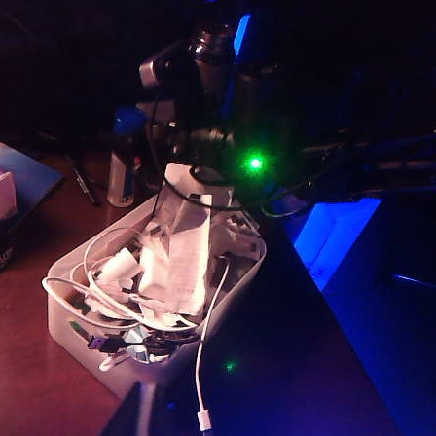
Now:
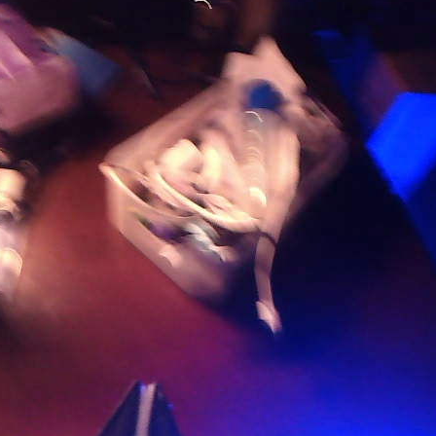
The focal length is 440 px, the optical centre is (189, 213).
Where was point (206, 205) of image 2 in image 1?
[144, 314]
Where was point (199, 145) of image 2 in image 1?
[137, 254]
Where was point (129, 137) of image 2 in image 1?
[70, 245]
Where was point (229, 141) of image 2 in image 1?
[165, 251]
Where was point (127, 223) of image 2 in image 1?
[65, 334]
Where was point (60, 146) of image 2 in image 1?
[0, 257]
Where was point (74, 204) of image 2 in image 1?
[12, 316]
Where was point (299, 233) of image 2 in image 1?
[233, 333]
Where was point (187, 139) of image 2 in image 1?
[125, 249]
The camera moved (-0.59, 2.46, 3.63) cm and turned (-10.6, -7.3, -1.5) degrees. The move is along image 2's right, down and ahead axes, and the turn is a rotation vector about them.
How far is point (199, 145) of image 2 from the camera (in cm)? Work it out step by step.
In image 1: (137, 254)
Lens distortion: small
Corrected for the turn = (137, 254) rotated by (10.6, 7.3, 1.5) degrees = (193, 172)
Parallax in y = 172 - 145 = 27 px
Pixels from centre = 172 - 213 = -41 px
Depth = (focal length × move down - pixels from centre × move ahead) / parallax = (440 × 2.46 - (-41) × 3.63) / 27 = (1082.4 - (-148.83)) / 27 = 1231.23 / 27 = 45.6 cm
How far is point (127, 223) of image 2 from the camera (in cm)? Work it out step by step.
In image 1: (65, 334)
Lens distortion: small
Corrected for the turn = (65, 334) rotated by (10.6, 7.3, 1.5) degrees = (125, 245)
Parallax in y = 245 - 223 = 22 px
Pixels from centre = 245 - 213 = 32 px
Depth = (focal length × move down - pixels from centre × move ahead) / parallax = (440 × 2.46 - 32 × 3.63) / 22 = (1082.4 - 116.16) / 22 = 966.24 / 22 = 43.9 cm
